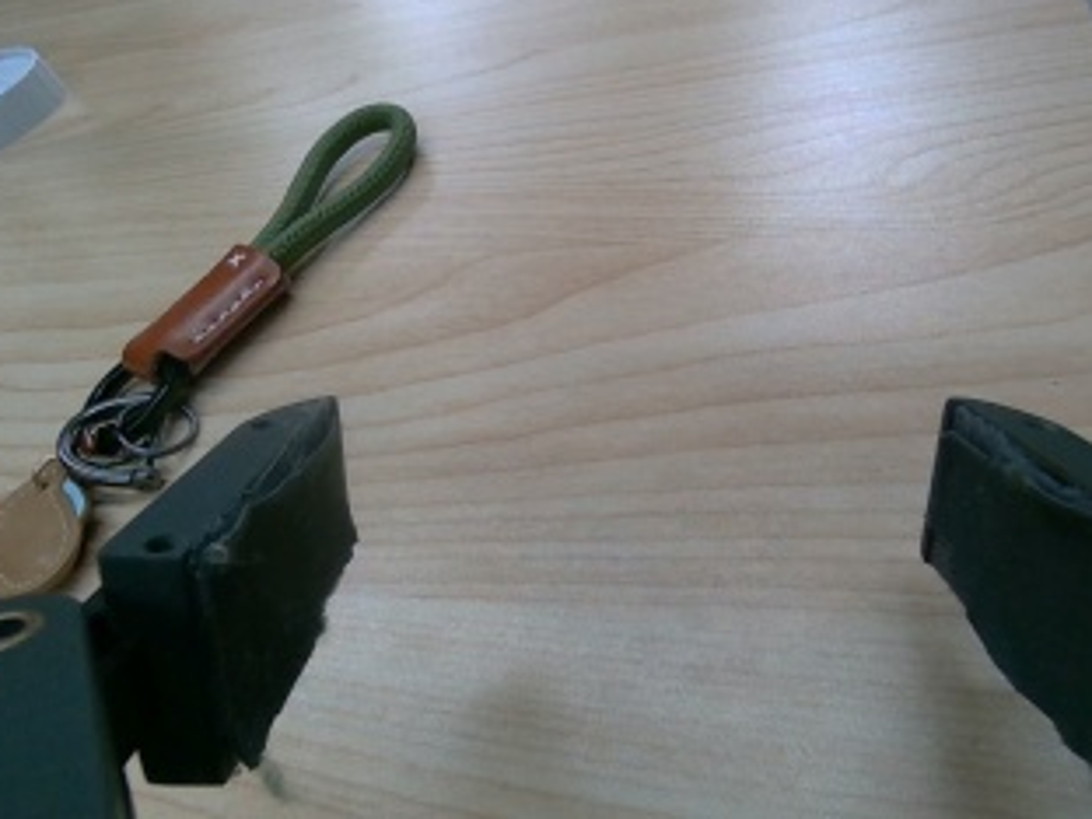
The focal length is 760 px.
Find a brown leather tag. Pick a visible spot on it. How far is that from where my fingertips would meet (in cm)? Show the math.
Where the fingertips would meet: at (636, 442), depth ~ 11.2 cm
Brown leather tag: at (246, 281), depth ~ 17.8 cm
Forward = object depth - fingertip depth = 17.8 - 11.2 = 6.6 cm
Right of the fingertips ~ -8.6 cm
Down from the fingertips ~ -3.4 cm
Total distance = sqrt(forward**2 + right**2 + down**2) = sqrt(6.6**2 + (-8.6)**2 + (-3.4)**2) = 11.4 cm
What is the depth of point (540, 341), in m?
0.161
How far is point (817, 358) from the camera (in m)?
0.142
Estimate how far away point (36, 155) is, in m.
0.279
